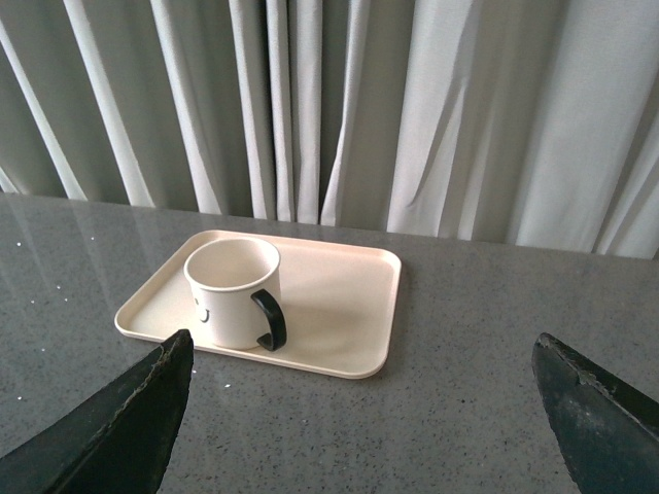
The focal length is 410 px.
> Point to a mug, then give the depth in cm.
(233, 291), 38 cm
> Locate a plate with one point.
(339, 309)
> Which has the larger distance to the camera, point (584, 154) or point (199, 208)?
Point (199, 208) is the farther one.
